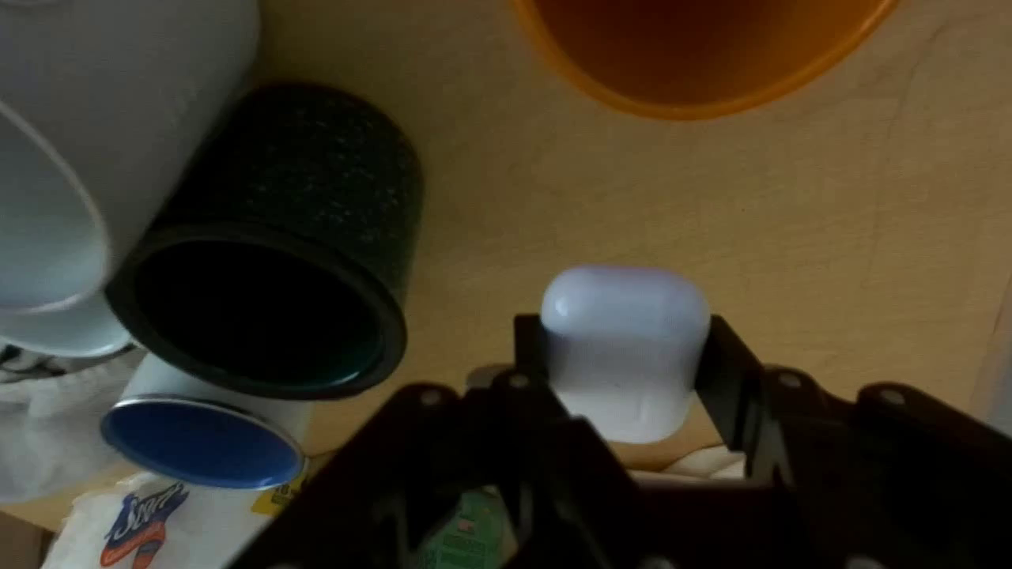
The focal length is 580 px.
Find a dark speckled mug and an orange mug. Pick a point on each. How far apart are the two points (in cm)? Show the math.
Dark speckled mug: pixel (254, 291), depth ~ 26.4 cm
Orange mug: pixel (680, 60), depth ~ 15.3 cm
Gap across the image ~ 17.2 cm
Depth gap = 26.4 - 15.3 = 11.1 cm
Straight-line distance = sqrt(gap across the image**2 + depth gap**2) = sqrt(17.2**2 + 11.1**2) = 20.5 cm
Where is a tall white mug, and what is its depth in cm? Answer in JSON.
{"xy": [121, 69], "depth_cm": 13.5}
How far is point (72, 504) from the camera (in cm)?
55.1
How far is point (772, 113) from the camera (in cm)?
23.8
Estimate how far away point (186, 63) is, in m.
0.162
